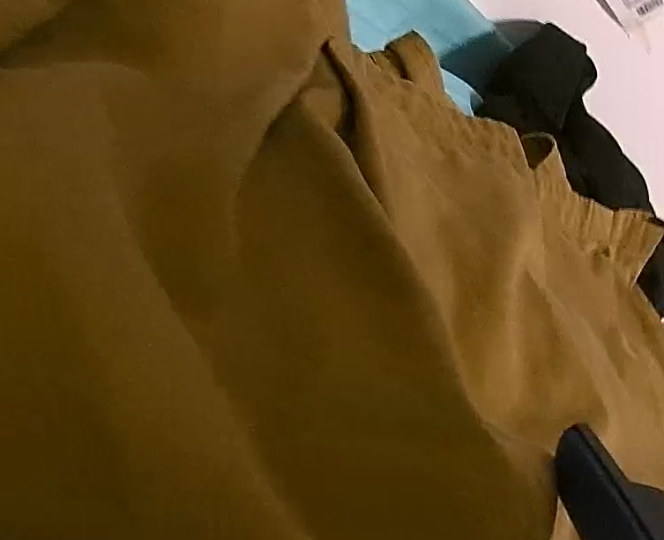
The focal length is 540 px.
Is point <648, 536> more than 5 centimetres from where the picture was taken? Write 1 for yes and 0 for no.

1

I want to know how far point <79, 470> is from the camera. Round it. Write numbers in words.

Seven centimetres.

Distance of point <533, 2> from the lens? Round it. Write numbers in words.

Forty centimetres.

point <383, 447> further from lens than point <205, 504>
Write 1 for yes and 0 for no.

1

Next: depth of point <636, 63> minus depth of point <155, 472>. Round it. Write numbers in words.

Thirty-eight centimetres.

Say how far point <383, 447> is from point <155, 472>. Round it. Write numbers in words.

Five centimetres.

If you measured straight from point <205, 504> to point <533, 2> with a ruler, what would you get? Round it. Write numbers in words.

Forty-six centimetres.

